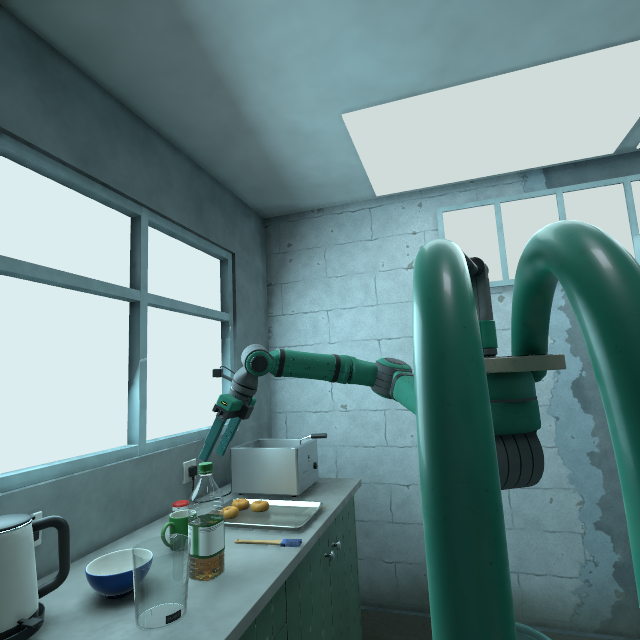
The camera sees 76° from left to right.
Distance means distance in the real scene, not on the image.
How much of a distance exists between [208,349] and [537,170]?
1983 mm

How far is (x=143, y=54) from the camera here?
4.290 feet

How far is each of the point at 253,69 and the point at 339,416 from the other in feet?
5.76

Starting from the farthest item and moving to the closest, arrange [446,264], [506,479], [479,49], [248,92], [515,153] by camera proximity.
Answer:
1. [515,153]
2. [248,92]
3. [479,49]
4. [506,479]
5. [446,264]

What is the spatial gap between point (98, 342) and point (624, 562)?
8.049 ft

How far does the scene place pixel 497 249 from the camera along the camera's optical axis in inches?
86.82

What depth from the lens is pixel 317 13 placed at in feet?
3.91

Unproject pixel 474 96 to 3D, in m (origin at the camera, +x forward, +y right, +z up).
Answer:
(1.571, 0.595, 0.861)

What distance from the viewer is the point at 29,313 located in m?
1.19

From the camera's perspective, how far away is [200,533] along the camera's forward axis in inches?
40.29

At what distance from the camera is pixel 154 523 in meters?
1.46

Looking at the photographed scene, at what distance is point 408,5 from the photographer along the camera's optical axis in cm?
118.1

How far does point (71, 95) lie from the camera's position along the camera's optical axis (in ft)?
4.30

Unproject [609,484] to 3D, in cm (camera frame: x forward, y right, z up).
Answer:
(193.4, 137.3, -78.0)

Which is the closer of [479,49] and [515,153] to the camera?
[479,49]

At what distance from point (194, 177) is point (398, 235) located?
1.16m

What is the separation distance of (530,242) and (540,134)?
1.69 metres

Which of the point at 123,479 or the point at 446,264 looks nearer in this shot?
the point at 446,264

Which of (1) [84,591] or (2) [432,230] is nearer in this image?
(1) [84,591]

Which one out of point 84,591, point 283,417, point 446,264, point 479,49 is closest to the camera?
point 446,264

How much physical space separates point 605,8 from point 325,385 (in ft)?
6.44

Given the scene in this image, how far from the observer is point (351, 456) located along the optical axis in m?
2.32

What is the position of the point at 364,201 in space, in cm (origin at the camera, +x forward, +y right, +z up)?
(248.0, 27.1, 72.0)
